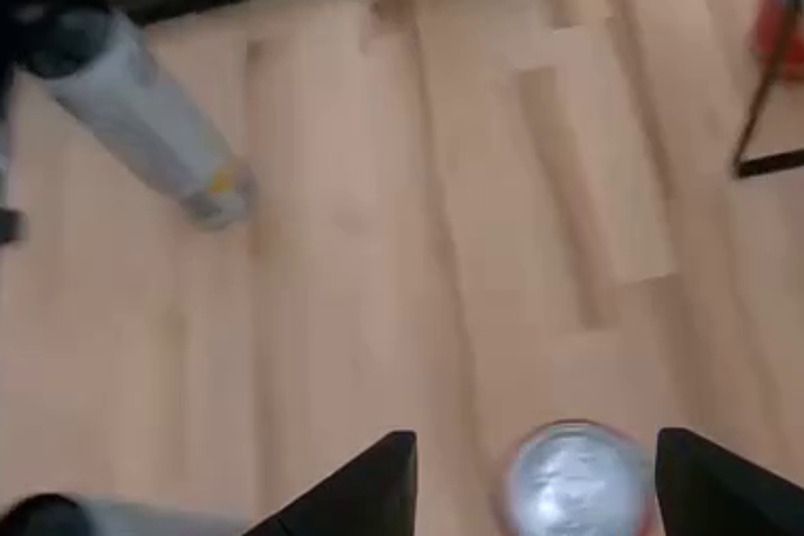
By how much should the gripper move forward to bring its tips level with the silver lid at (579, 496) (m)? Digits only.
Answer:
0.132
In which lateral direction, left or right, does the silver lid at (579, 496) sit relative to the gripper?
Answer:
right
